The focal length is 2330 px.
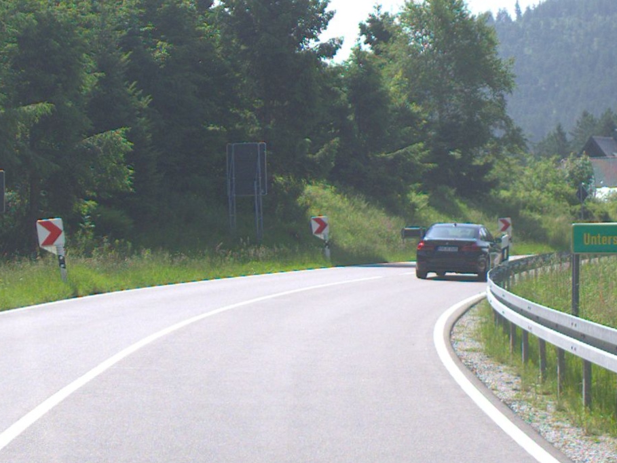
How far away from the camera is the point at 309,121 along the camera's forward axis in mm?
78457

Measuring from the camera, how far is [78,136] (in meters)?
61.4

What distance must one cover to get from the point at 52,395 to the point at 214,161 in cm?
5810

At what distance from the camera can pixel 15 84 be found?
5956 cm

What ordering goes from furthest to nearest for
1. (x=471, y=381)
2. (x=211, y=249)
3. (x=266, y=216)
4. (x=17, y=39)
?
(x=266, y=216) > (x=211, y=249) > (x=17, y=39) > (x=471, y=381)

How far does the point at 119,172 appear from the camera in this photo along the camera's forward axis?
62.0m

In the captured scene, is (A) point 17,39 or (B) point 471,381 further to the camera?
(A) point 17,39

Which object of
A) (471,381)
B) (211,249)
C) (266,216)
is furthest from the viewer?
(266,216)

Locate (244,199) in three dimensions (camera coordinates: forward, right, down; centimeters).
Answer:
(7638, -210, -106)

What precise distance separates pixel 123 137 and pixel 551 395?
43.3 m

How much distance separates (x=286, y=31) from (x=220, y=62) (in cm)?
246

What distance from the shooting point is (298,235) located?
73.7 meters

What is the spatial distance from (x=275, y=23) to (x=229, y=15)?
1657mm

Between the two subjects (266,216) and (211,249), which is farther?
(266,216)

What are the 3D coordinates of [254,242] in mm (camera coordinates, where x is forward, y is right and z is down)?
(69574, -1597, 319)

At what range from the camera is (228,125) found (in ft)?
254

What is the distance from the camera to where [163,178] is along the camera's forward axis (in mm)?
69156

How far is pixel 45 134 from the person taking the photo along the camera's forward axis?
6188cm

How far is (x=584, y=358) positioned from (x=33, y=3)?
42370 mm

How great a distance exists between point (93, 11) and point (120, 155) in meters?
4.04

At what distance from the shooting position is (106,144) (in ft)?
203

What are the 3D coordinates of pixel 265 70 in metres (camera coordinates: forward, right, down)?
(80.04, -1.49, -5.50)
